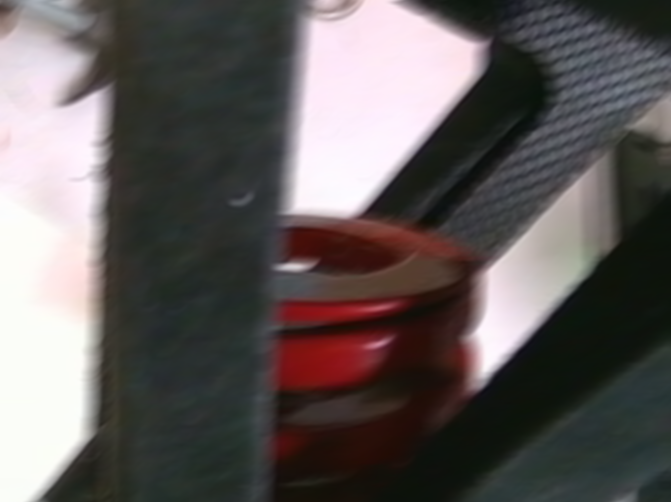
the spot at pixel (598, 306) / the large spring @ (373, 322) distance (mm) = 22
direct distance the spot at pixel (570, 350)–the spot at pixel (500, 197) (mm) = 61
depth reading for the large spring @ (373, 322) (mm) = 80
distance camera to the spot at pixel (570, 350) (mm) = 63
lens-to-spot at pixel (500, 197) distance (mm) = 122
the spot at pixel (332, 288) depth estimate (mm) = 82
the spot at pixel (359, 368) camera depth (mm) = 80
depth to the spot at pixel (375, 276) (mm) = 87
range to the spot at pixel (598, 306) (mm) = 64
